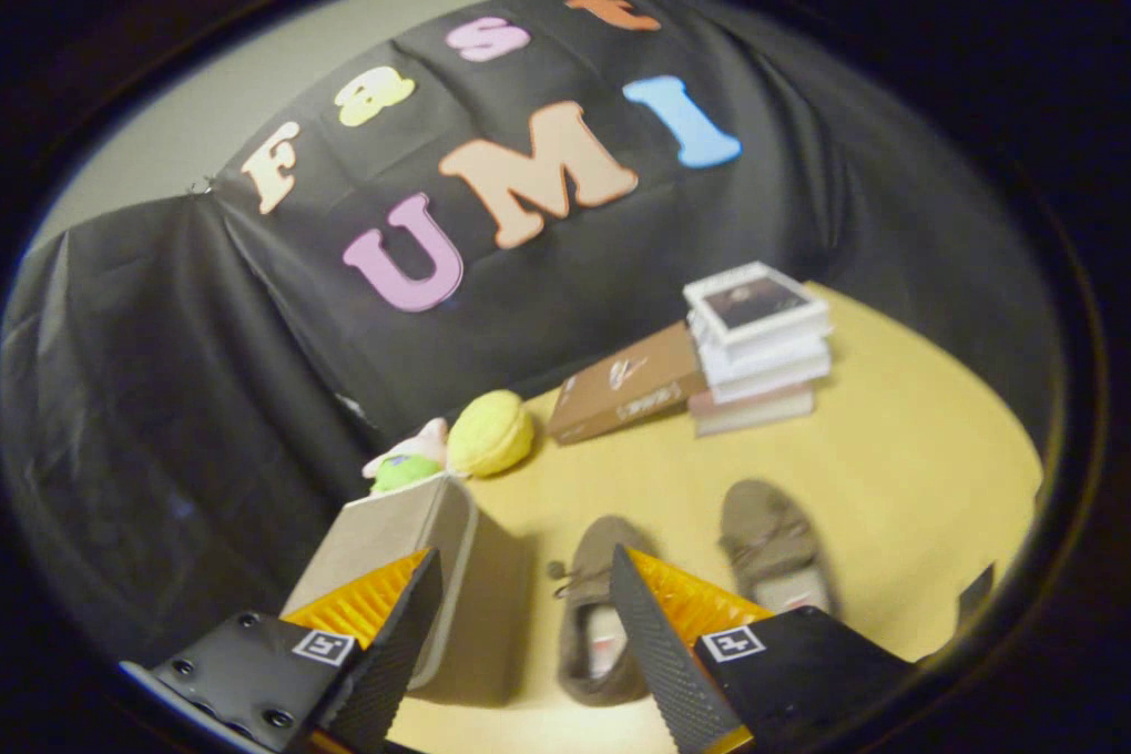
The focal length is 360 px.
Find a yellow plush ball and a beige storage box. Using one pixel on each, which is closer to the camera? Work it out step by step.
Yellow plush ball: pixel (489, 436), depth ≈ 59.7 cm
Beige storage box: pixel (420, 517), depth ≈ 33.0 cm
Comparison: 33.0 < 59.7
Answer: beige storage box
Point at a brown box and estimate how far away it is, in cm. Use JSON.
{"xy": [646, 378], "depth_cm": 52.8}
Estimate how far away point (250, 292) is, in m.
0.78
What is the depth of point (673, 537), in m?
0.35
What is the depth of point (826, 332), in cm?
34.4
